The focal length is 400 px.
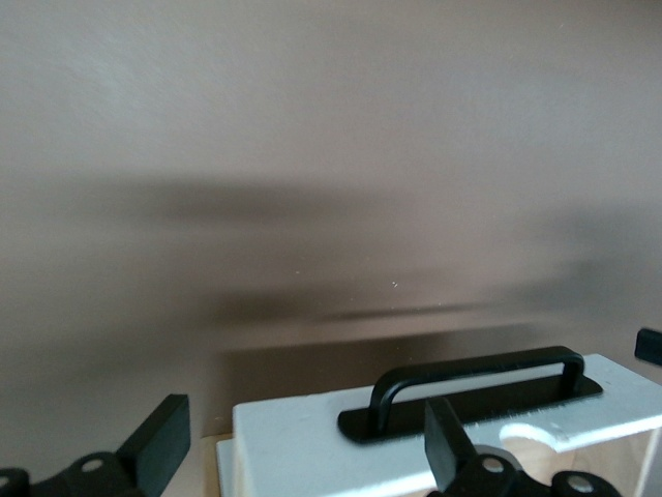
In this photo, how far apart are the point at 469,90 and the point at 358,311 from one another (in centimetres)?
23.1

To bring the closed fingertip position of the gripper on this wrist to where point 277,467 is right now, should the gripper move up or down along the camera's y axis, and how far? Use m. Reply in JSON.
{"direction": "down", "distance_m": 0.051}

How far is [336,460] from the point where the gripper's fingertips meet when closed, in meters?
0.074

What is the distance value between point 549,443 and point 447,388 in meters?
0.070

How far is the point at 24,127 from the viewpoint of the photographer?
0.840 ft

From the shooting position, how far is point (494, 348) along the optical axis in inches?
18.93

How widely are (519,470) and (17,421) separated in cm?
36.3

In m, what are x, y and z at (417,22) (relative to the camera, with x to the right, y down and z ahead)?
(0.069, -0.192, 0.332)

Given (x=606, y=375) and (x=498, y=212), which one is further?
(x=498, y=212)

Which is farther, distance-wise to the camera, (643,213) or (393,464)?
(643,213)

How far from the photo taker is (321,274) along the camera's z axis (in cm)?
36.7

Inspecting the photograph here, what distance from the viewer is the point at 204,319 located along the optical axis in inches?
13.35

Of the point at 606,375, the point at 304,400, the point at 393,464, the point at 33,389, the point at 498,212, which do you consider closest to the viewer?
the point at 393,464

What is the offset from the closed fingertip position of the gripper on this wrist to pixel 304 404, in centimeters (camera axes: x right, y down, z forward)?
(-0.9, 3.6, 9.6)

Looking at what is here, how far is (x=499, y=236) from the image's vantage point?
0.432m

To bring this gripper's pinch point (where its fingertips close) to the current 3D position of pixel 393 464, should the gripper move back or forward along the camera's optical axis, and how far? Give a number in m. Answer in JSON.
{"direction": "forward", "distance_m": 0.055}

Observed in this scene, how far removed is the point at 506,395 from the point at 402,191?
19.1cm

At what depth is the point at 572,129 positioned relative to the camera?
1.396ft

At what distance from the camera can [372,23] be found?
31.9cm

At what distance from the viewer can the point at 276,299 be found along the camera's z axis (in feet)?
1.176

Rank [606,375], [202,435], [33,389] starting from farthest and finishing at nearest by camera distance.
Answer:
1. [202,435]
2. [606,375]
3. [33,389]

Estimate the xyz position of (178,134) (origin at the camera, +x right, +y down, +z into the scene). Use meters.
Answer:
(-0.113, -0.087, 0.291)

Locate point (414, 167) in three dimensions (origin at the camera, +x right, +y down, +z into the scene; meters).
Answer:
(0.074, -0.079, 0.370)

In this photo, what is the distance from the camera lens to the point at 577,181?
1.481ft

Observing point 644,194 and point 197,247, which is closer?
point 197,247

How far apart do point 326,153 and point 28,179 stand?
0.212 metres

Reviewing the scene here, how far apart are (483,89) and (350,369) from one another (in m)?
0.301
